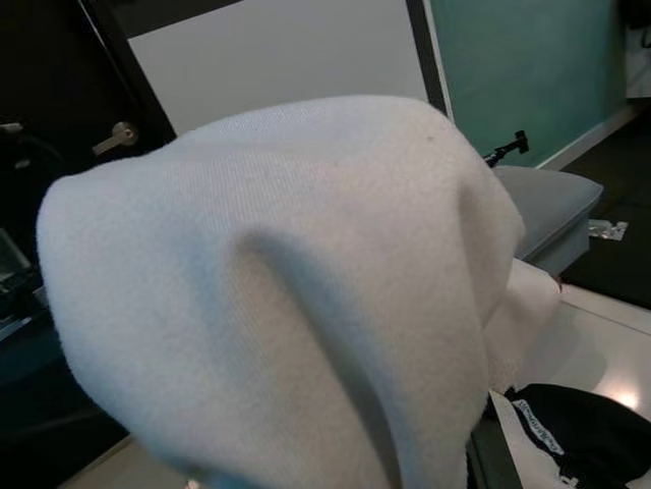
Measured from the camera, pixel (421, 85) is one thousand two hundred forty-four millimetres away.
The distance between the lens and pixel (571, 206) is nine hundred thirty-two millimetres.
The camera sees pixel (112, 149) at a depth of nine hundred eighty-one millimetres.
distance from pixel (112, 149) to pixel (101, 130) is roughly fifty millimetres
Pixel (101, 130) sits nine hundred forty-seven millimetres from the camera.
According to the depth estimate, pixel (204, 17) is nine hundred fifty millimetres from the camera.
